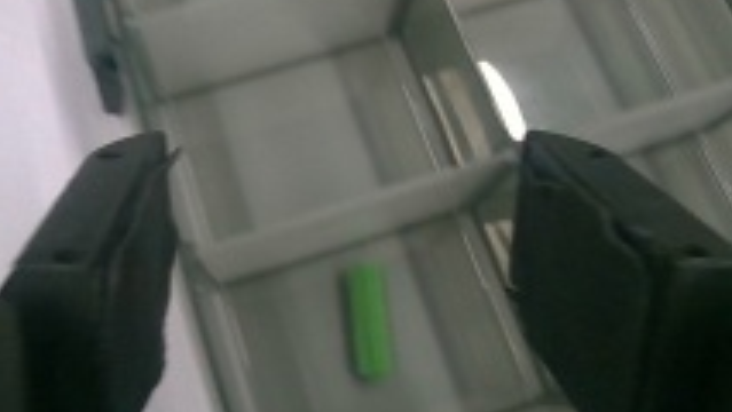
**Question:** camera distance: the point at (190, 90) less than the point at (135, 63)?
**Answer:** No.

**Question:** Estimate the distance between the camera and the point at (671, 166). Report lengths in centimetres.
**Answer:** About 19.2cm.

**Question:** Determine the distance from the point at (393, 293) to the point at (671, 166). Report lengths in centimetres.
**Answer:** About 7.6cm.

